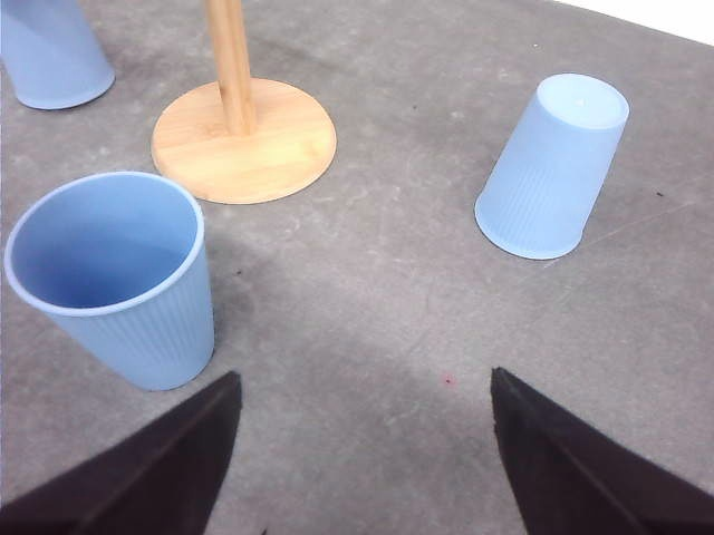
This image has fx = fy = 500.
Depth reading at the stand located at [243, 139]? Measure in mm. Roughly is fine.
412
Depth reading at the upright cup located at [117, 280]? Measure in mm. Roughly is fine.
288
Depth reading at the spot at pixel [212, 122]? Measure in mm. Roughly is fine.
424
